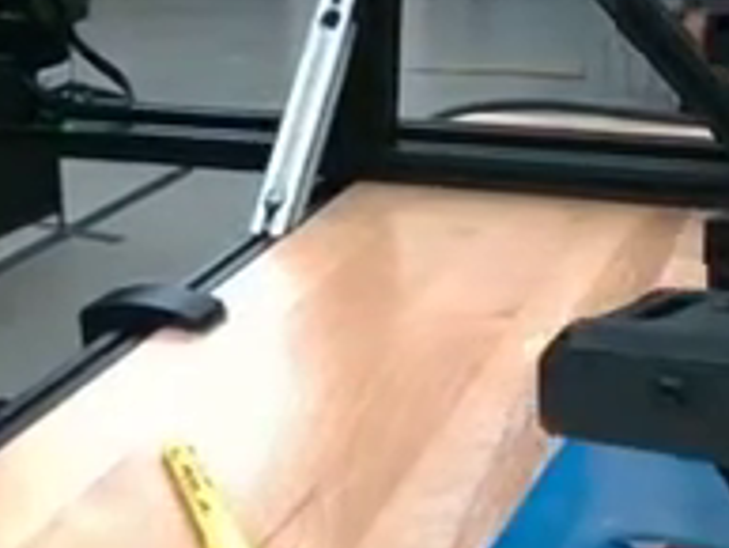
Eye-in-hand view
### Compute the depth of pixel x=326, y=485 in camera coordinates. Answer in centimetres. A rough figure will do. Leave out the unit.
40

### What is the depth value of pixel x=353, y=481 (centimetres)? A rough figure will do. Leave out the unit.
41

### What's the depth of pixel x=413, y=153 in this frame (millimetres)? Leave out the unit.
744

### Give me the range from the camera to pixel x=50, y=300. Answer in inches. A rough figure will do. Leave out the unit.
113

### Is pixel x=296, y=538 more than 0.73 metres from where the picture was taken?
no

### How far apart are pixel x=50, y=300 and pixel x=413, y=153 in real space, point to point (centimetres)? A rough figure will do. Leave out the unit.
228

